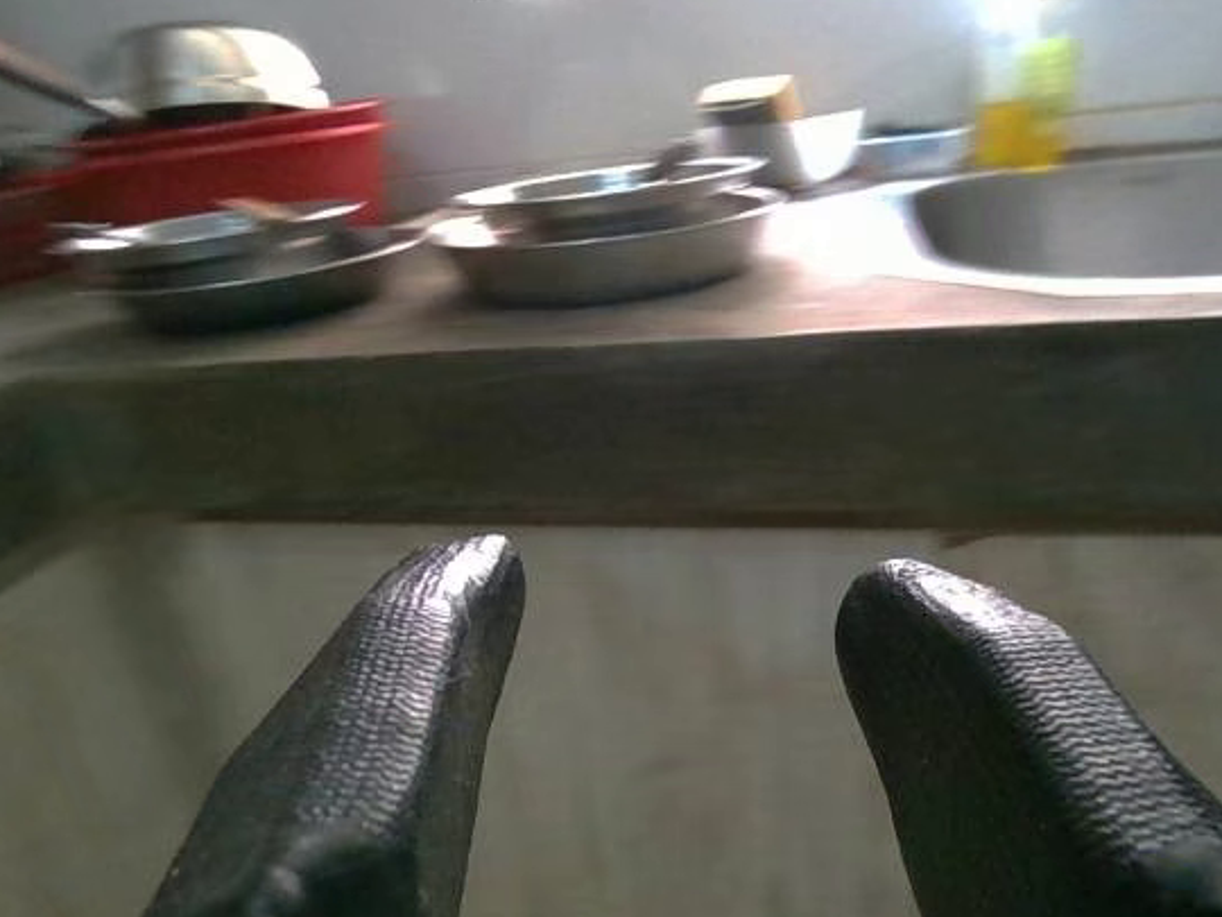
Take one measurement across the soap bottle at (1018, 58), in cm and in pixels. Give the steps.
Real span ~ 7.3 cm
Edge pixels: (980, 55), (1075, 63)
Span in pixels = sqrt((1075 - 980)**2 + (63 - 55)**2) = 95 px
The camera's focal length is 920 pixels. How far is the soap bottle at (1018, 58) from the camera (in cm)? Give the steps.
Depth = focal length * real span / span in pixels = 920 * 7.3 / 95 = 70.7 cm
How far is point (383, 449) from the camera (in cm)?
42.5
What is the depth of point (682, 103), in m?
0.88
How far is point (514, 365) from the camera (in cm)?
39.2
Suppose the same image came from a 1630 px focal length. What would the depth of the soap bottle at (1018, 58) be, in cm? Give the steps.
Depth = focal length * real span / span in pixels = 1630 * 7.3 / 95 = 125.3 cm
